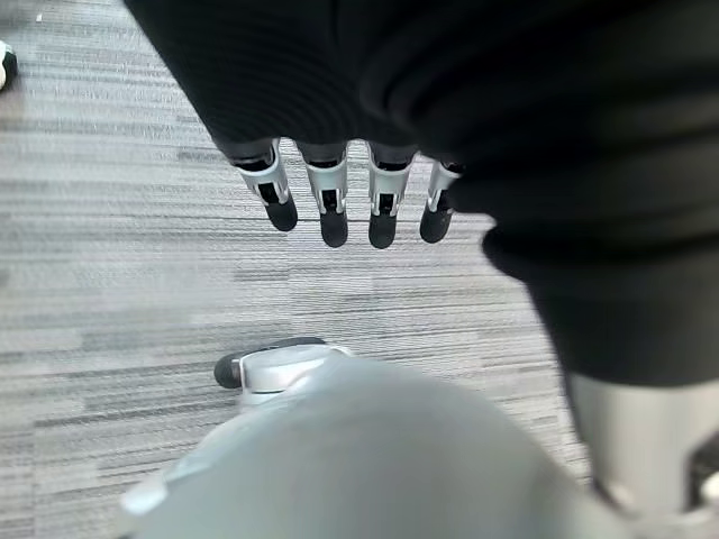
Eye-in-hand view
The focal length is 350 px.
**Question:** I want to know how far the spot at pixel x=194, y=304 is from the spot at pixel x=529, y=450. Answer in cm.
**Answer:** approx. 56.7 centimetres

**Question:** Find the depth of the spot at pixel x=529, y=483. Answer in cm.
**Answer:** approx. 8.1 centimetres

**Question:** What is the true 3D distance from the spot at pixel x=529, y=483 to the spot at pixel x=205, y=408 (cm)?
**Answer:** approx. 57.3 centimetres

**Question:** Which is the closer of the two, the spot at pixel x=205, y=408 or the spot at pixel x=343, y=510?
**Answer:** the spot at pixel x=343, y=510

**Question:** What's the camera depth reading for the spot at pixel x=194, y=304 (cm)?
**Answer:** approx. 56.1 centimetres

